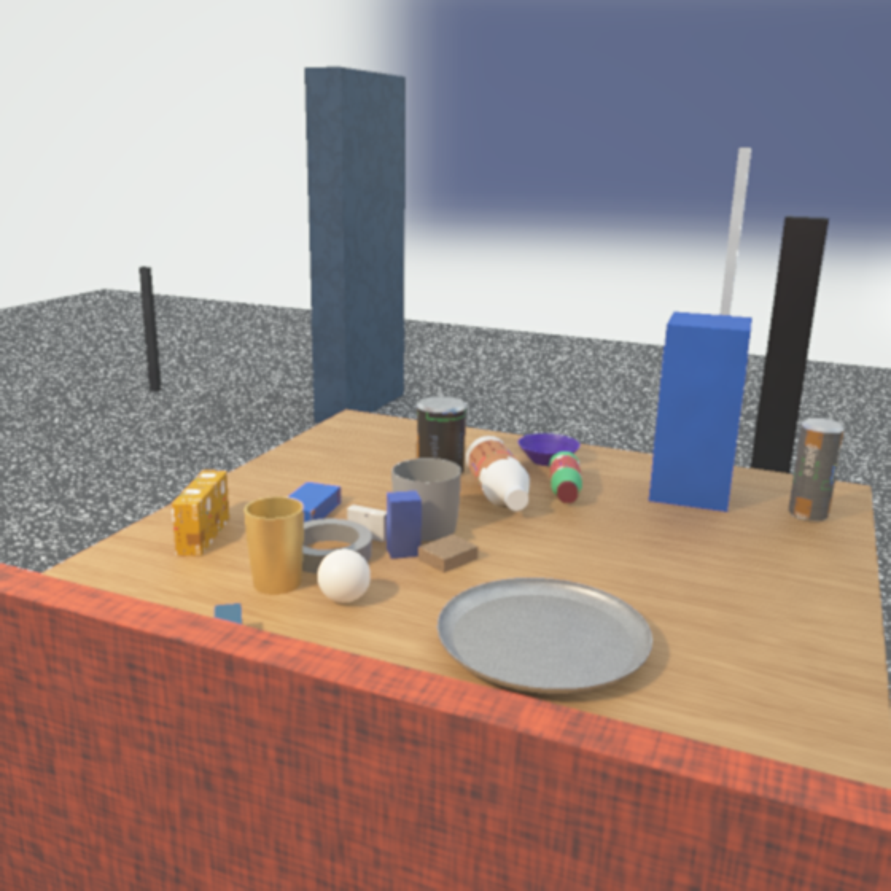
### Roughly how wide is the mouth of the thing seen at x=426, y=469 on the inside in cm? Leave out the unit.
8.5

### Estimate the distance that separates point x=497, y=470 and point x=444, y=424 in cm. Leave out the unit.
13.1

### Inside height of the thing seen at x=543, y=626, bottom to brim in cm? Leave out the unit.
1.3

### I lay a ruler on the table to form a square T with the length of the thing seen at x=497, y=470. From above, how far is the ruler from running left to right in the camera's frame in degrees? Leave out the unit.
12

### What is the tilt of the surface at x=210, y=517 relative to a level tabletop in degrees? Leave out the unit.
90

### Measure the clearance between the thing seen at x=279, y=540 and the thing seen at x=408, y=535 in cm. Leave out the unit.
11.0

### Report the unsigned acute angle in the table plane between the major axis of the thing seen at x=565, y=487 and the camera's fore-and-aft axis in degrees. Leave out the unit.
5

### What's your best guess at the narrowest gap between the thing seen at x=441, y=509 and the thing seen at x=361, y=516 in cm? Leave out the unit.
1.5

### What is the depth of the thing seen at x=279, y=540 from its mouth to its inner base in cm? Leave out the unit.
9.0

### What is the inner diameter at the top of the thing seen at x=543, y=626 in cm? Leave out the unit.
21.3

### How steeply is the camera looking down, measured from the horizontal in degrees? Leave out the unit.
19

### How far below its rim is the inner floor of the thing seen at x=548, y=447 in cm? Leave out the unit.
2.8

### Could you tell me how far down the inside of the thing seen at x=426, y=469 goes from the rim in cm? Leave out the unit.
7.4

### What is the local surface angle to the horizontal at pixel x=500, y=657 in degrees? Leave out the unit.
0

